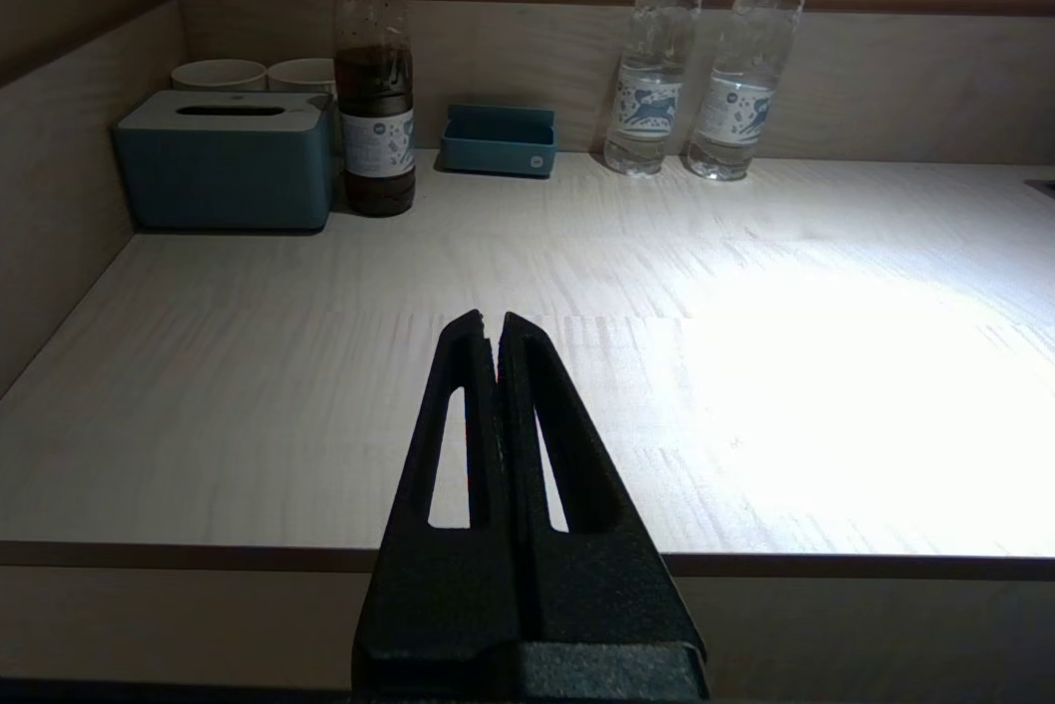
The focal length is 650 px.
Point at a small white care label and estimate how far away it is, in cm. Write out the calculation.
Pixel: (376, 135)
Edges: (344, 147), (411, 142)
Size in the image = √((411 - 344)² + (147 - 142)²) = 67 px
Actual size ≈ 5.7 cm
Depth = focal length × actual size / size in the image = 650 × 5.7 / 67 = 55.3 cm
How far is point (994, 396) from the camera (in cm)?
40.9
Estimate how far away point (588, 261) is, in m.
0.533
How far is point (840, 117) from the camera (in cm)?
69.8
